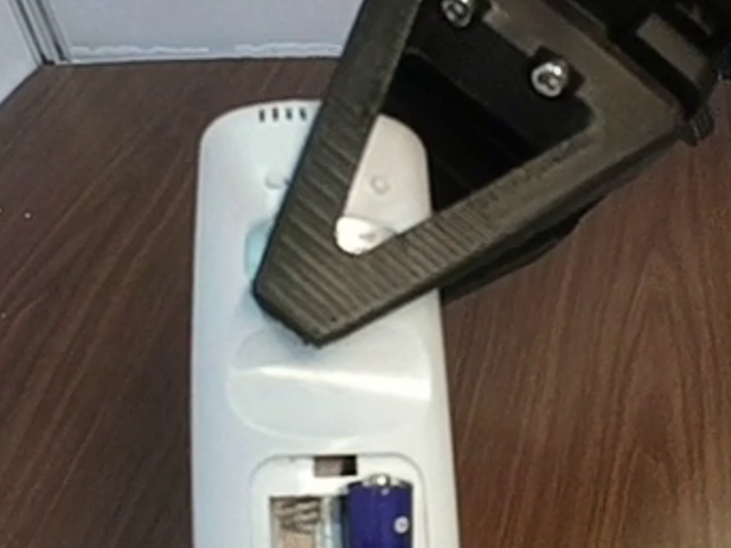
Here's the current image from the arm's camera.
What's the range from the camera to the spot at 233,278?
Roughly 11.7 cm.

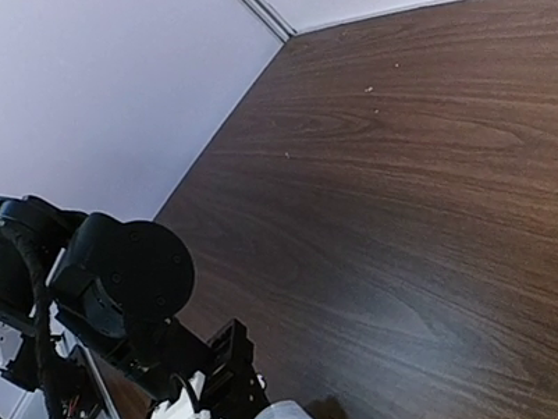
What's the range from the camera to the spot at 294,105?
Roughly 71.5 cm.

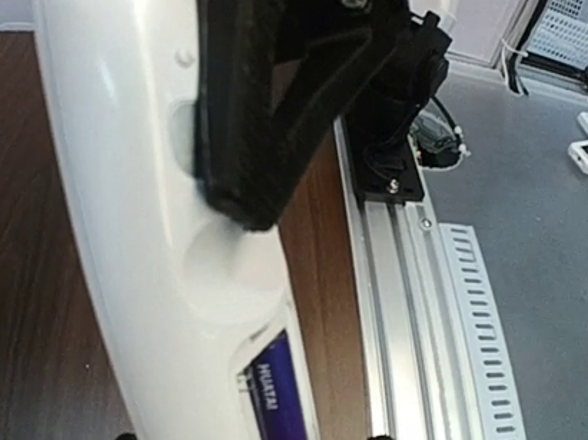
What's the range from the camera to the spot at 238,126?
Roughly 6.9 cm.

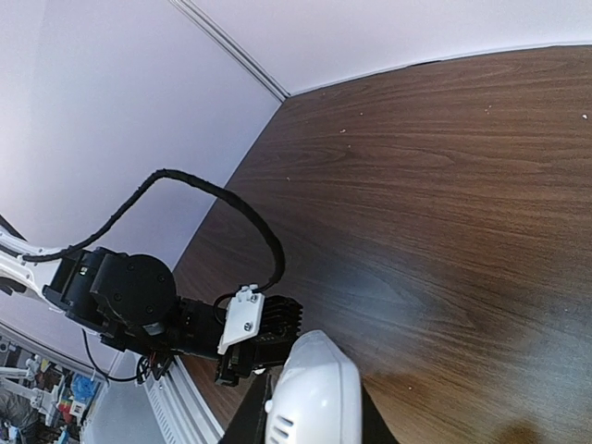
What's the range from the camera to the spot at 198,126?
Roughly 81.2 cm.

